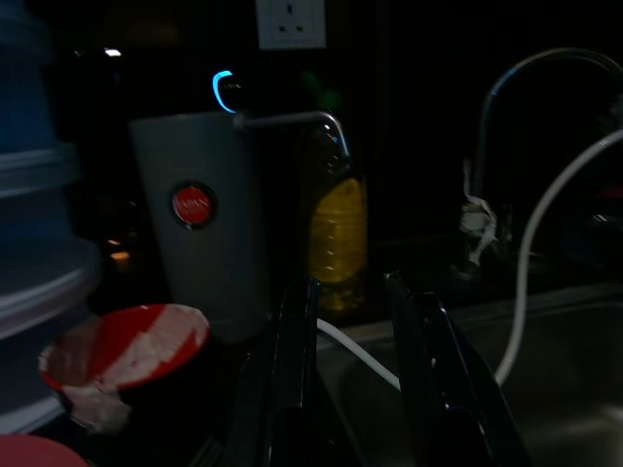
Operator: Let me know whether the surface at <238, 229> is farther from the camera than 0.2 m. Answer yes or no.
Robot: Yes
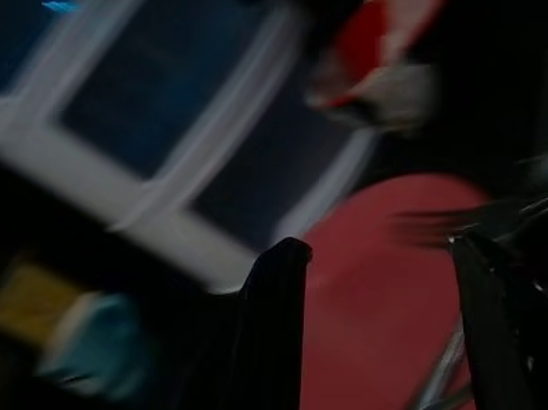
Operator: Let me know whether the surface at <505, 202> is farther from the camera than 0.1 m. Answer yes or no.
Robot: Yes
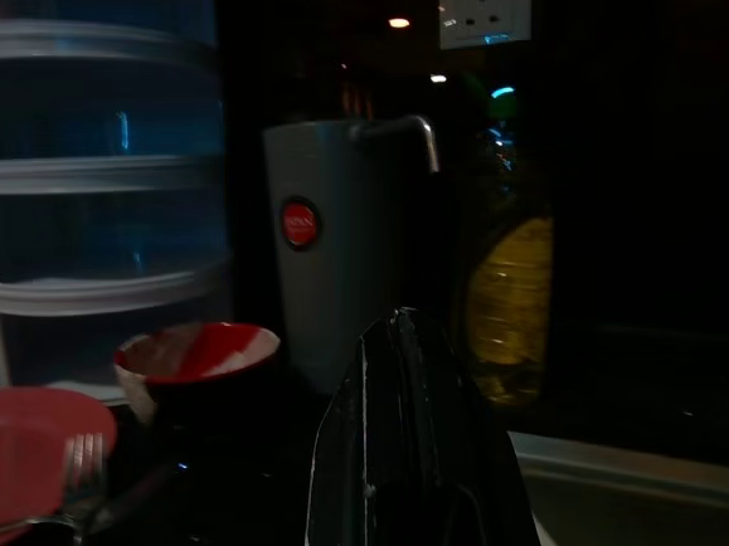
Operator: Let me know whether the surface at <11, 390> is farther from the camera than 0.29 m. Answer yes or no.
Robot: Yes
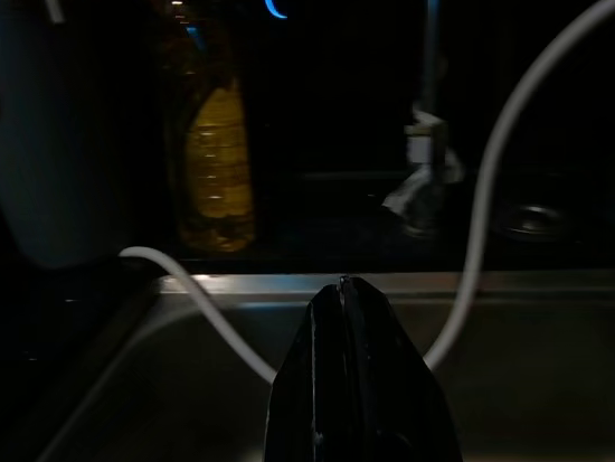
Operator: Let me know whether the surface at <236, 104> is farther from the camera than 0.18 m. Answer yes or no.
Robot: Yes
